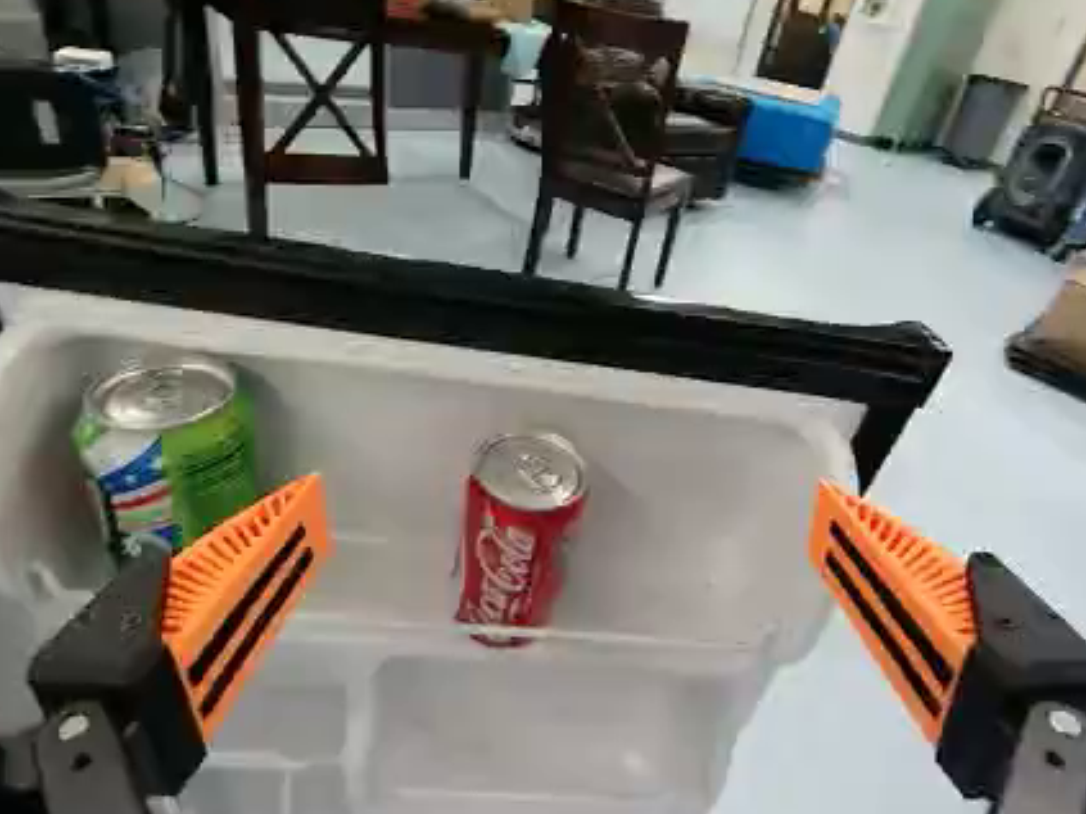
How much does the shiny red can at (519, 540) measure along its longest side? Answer in centimeters. Answer in a sentence.
The estimate for the length of the shiny red can at (519, 540) is 9.3 centimeters.
At what distance from the camera does the round green can at (175, 455) appear? Answer in centimeters. Answer in a sentence.
The distance from the camera to the round green can at (175, 455) is 24.2 centimeters.
Give me the range from the camera to the shiny red can at (519, 540). Answer in centimeters. Answer in a sentence.
The distance between the lens and the shiny red can at (519, 540) is 27.0 centimeters.
What's the length of the vector from the shiny red can at (519, 540) to the round green can at (175, 455)? Answer in centimeters. Answer in a sentence.
The shiny red can at (519, 540) and the round green can at (175, 455) sit about 14.3 centimeters from each other.
The shiny red can at (519, 540): how wide? Answer in centimeters. Answer in a sentence.
Edge to edge, the shiny red can at (519, 540) spans 4.7 centimeters.
